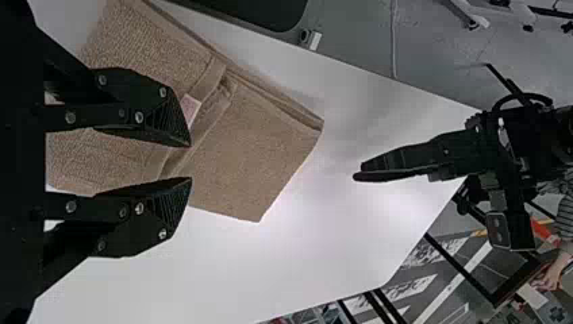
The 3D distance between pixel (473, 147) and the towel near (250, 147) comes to 254 mm.
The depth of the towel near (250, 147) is 364 mm.
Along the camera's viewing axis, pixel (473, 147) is 319 mm out.
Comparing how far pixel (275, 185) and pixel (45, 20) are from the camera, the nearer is pixel (45, 20).
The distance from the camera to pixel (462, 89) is 1950 mm.
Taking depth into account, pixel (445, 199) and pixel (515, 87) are 1999 mm apart.
